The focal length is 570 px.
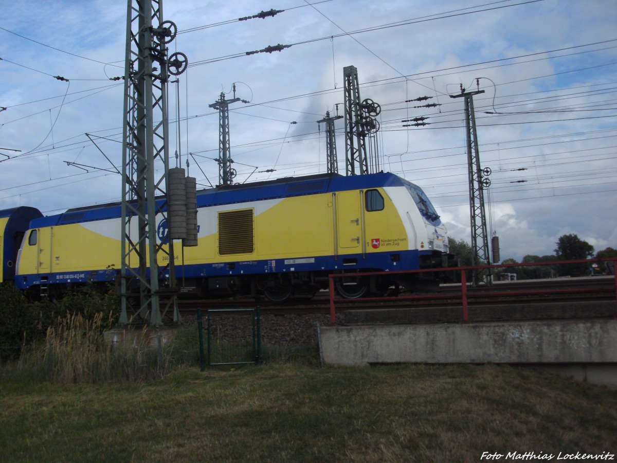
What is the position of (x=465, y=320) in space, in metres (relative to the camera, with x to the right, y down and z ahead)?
(2.38, 1.35, 8.62)

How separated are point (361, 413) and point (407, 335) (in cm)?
271

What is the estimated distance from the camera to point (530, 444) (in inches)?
204

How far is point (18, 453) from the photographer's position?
5.72 m

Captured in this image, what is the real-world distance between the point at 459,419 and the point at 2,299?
10.8 meters

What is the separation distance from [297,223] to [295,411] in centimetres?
936

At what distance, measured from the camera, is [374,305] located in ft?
42.9

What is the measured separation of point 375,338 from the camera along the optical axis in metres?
8.92

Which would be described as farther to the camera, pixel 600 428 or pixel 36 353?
pixel 36 353

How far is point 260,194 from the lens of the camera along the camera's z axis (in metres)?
16.4

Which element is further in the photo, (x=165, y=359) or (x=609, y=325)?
(x=165, y=359)

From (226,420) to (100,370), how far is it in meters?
3.63

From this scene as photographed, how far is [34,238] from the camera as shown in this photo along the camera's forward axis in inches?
825

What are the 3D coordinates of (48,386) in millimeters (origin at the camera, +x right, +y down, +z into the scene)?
(-4051, 2404, 8844)

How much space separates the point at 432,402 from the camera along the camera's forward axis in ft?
21.4

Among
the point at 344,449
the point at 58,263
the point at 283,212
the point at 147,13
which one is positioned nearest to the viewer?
the point at 344,449

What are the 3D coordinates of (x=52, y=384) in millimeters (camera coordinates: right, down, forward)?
(-4053, 2416, 9008)

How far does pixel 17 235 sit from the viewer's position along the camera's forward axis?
2272cm

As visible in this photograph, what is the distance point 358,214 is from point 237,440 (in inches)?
380

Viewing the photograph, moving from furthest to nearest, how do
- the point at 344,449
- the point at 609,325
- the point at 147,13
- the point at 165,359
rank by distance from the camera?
the point at 147,13 → the point at 165,359 → the point at 609,325 → the point at 344,449

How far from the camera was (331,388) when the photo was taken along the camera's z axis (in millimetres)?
7461

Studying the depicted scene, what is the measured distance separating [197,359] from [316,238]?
20.5 ft
